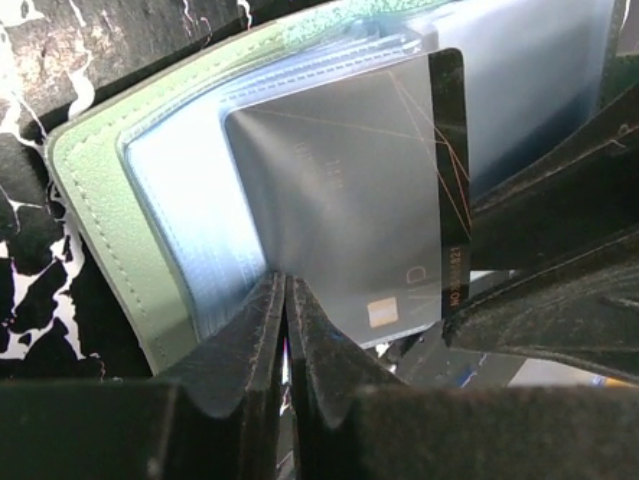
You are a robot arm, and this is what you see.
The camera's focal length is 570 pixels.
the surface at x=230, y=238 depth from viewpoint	13.2cm.
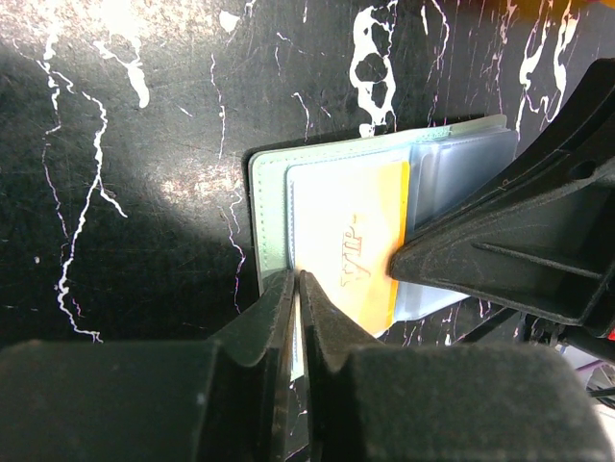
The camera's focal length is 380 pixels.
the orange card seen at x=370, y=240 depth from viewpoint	16.1cm.
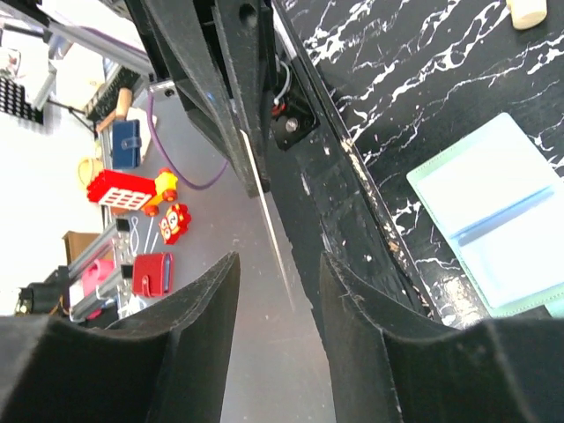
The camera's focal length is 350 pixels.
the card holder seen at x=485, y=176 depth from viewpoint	31.3cm.
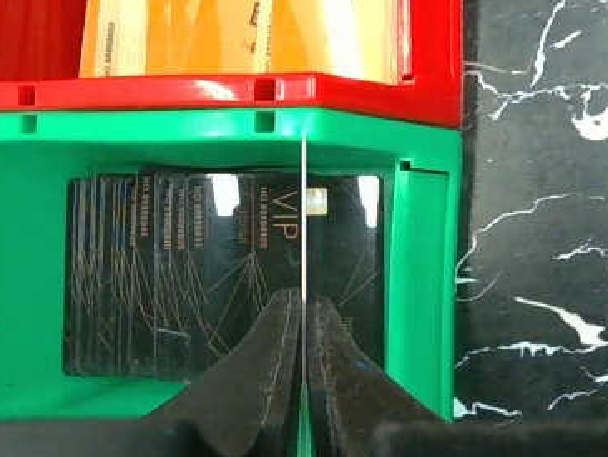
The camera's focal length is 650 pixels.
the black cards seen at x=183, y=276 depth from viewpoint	27.2cm.
